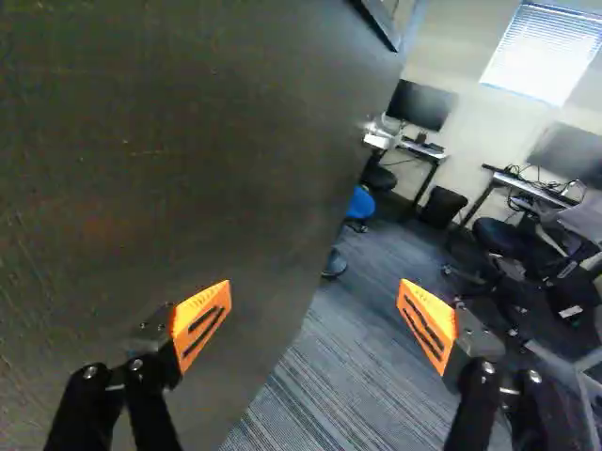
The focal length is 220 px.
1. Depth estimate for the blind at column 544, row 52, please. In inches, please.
70.6 inches
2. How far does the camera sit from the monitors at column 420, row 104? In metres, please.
2.318 metres
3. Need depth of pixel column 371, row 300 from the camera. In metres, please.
1.435 metres
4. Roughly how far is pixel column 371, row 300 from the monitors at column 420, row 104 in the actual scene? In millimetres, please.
2126 millimetres
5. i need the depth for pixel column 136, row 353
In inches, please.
4.2 inches
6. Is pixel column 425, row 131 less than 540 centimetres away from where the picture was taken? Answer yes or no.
yes
